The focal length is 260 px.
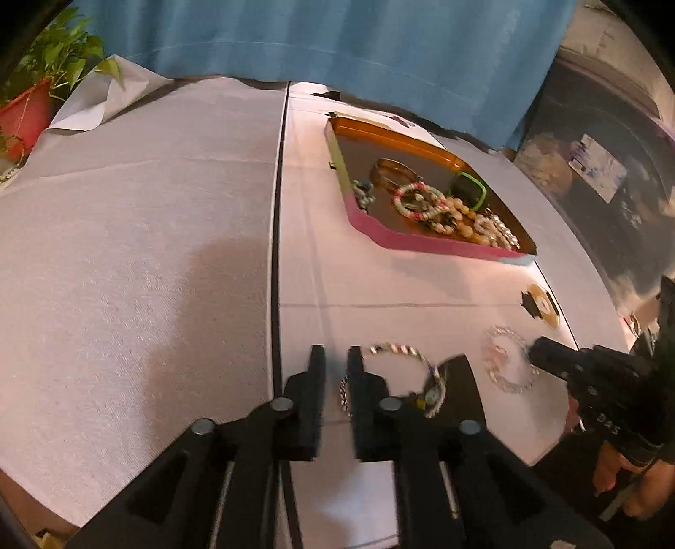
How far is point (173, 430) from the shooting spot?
0.294ft

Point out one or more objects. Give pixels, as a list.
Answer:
- silver chain bracelet (397, 351)

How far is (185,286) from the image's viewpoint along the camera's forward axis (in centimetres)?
13.5

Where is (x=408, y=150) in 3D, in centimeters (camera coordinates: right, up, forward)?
(11.9, 22.0, 36.9)

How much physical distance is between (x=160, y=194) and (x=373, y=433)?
0.228m

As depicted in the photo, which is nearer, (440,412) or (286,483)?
(286,483)

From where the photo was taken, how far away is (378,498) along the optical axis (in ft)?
0.307

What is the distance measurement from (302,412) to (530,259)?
0.306 metres

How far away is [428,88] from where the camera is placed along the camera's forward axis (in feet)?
1.379

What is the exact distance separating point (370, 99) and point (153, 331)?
22.17 inches

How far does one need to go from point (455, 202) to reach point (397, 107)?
38.3cm

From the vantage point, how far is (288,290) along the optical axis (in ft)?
0.503

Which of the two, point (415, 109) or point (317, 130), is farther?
point (415, 109)

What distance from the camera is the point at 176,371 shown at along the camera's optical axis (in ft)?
0.351

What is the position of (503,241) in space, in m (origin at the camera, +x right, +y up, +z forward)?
(0.203, 0.055, 0.263)

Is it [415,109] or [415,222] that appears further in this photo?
[415,109]

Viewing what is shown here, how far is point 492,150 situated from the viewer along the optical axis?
58.9 cm

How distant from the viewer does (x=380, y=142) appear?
35.7 cm
